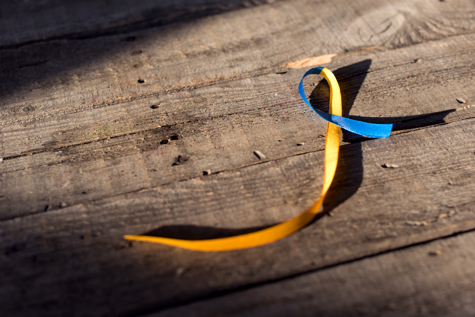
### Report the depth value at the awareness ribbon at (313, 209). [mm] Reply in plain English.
The scene depth at the awareness ribbon at (313, 209) is 199 mm.

